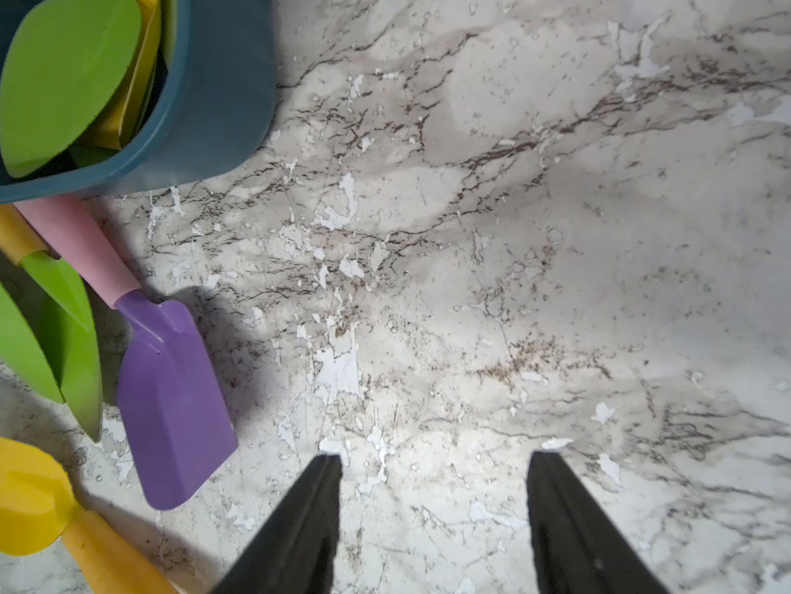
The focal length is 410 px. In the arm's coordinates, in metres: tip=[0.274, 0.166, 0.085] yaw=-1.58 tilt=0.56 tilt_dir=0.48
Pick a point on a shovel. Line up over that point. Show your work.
Shovel: at (9, 506)
Going straight down, the gripper lands at: (479, 384)
Offset right in the image ≈ -0.291 m
Offset up in the image ≈ -0.094 m
Image right, in the arm's axes = (cos(yaw), sin(yaw)) = (cos(-1.58), sin(-1.58)) = (-0.009, -1.000)
Image up, in the arm's axes = (-sin(yaw), cos(yaw)) = (1.000, -0.009)
Move = offset right · image right + offset up · image up = -0.291 · (-0.009, -1.000) + (-0.094) · (1.000, -0.009) = (-0.091, 0.292) m
Goal = tip + move = (0.274, 0.166) + (-0.091, 0.292) = (0.183, 0.458) m
Length of the move = √((-0.091)² + 0.292²) = 0.306 m
Lined up before the move (within 0.02 m)? 0.306 ≥ 0.02, so no
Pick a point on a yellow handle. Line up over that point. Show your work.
Yellow handle: at (134, 589)
Going straight down, the gripper lands at: (479, 384)
Offset right in the image ≈ -0.166 m
Offset up in the image ≈ -0.103 m
Image right, in the arm's axes = (cos(yaw), sin(yaw)) = (cos(-1.58), sin(-1.58)) = (-0.009, -1.000)
Image up, in the arm's axes = (-sin(yaw), cos(yaw)) = (1.000, -0.009)
Move = offset right · image right + offset up · image up = -0.166 · (-0.009, -1.000) + (-0.103) · (1.000, -0.009) = (-0.102, 0.167) m
Goal = tip + move = (0.274, 0.166) + (-0.102, 0.167) = (0.172, 0.333) m
Length of the move = √((-0.102)² + 0.167²) = 0.196 m
Lined up before the move (within 0.02 m)? 0.196 ≥ 0.02, so no
